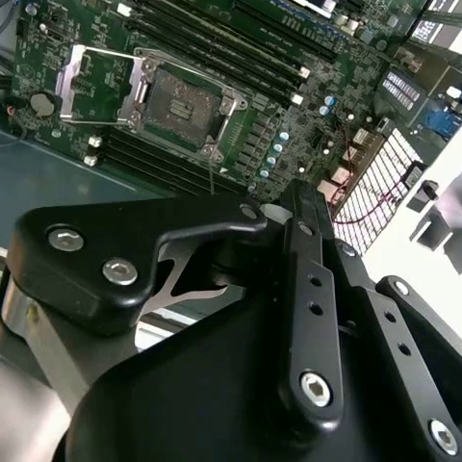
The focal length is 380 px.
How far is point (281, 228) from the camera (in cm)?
12.4
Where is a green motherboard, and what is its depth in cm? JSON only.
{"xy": [248, 91], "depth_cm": 32.8}
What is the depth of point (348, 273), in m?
0.11
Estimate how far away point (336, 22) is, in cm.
25.8
